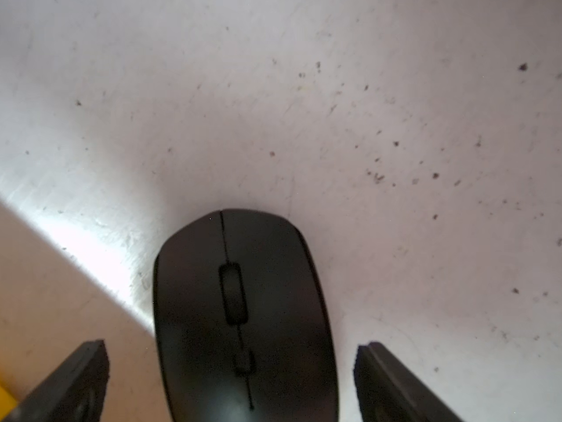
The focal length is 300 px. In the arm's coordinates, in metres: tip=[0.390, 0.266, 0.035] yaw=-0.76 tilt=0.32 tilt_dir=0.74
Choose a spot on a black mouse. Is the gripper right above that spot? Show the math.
Black mouse: pixel (244, 330)
Going straight down, the gripper lands at: (240, 360)
Error right in the picture ≈ 0.001 m
Error up in the picture ≈ 0.011 m
Picture right, in the arm's axes = (cos(yaw), sin(yaw)) = (cos(-0.76), sin(-0.76)) = (0.725, -0.689)
Picture up, in the arm's axes = (-sin(yaw), cos(yaw)) = (0.689, 0.725)
Move = error right × picture right + error up × picture up = 0.001 × (0.725, -0.689) + 0.011 × (0.689, 0.725) = (0.008, 0.007) m
Target = tip + move = (0.390, 0.266) + (0.008, 0.007) = (0.398, 0.273) m
Length of the move = √(0.008² + 0.007²) = 0.011 m
Lined up (within 0.02 m)? 0.011 < 0.02, so yes
